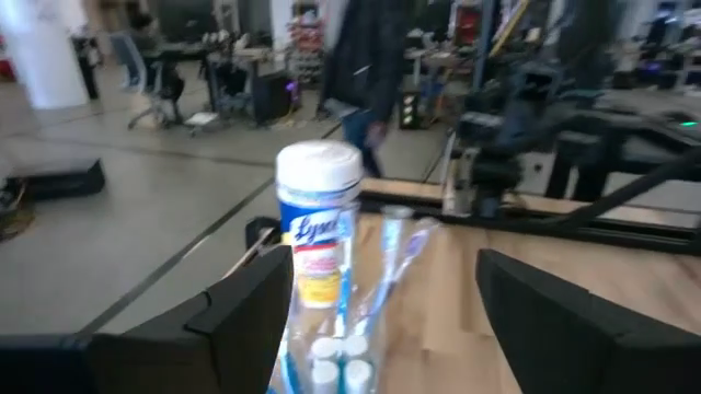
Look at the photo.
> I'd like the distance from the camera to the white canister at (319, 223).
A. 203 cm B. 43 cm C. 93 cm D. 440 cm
B
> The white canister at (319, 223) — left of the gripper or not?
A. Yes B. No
A
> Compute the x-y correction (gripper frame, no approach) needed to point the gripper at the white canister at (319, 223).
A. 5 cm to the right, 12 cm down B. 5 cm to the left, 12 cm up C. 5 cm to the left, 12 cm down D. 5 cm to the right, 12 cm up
C
